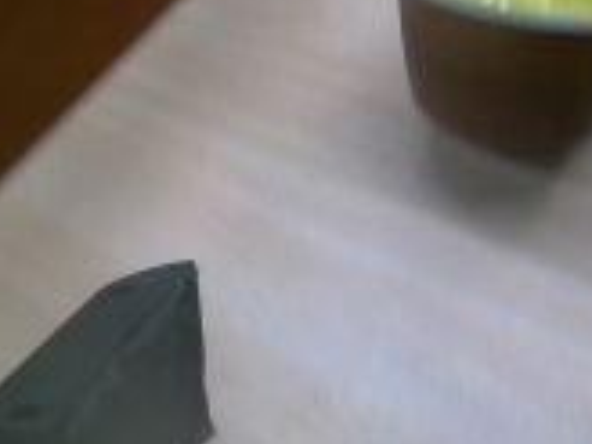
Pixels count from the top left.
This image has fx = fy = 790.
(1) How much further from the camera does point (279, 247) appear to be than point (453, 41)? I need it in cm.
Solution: 2.3 cm
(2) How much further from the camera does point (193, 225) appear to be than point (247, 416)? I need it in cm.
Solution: 2.1 cm
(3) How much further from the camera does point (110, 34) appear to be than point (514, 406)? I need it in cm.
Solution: 4.6 cm
